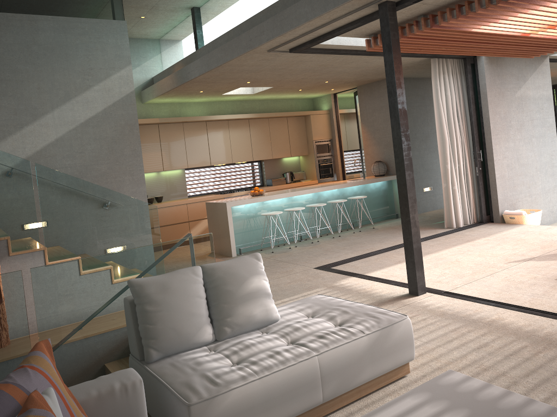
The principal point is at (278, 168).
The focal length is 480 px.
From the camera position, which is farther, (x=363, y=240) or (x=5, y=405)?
(x=363, y=240)

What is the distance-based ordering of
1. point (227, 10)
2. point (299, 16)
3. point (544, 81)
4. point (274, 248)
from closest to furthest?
1. point (299, 16)
2. point (227, 10)
3. point (274, 248)
4. point (544, 81)

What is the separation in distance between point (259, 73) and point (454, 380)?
6.10m

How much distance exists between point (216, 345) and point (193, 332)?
0.61ft

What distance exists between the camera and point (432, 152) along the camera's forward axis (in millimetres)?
10703

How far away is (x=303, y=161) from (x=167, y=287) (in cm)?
902

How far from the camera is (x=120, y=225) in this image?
5586 mm

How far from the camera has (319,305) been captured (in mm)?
3575

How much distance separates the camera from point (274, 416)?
99.8 inches

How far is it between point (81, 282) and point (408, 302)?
2.97m

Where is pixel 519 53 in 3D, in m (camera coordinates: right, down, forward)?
(3.82, -1.82, 7.62)

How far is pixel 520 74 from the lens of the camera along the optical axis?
8891 mm

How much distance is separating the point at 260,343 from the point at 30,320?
3.22m

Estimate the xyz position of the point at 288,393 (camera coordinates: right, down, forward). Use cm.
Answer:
(5, 121, 259)

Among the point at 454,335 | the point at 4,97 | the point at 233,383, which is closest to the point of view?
the point at 233,383

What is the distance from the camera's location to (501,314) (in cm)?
405

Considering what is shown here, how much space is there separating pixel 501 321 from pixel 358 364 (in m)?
1.70

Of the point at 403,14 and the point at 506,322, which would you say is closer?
the point at 506,322

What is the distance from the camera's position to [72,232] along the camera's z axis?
5294 millimetres

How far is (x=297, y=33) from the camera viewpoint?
5610 mm

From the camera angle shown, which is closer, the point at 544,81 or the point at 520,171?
the point at 520,171

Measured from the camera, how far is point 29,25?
6352 millimetres

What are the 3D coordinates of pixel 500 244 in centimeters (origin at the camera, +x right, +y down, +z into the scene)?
(311, 107, 675)
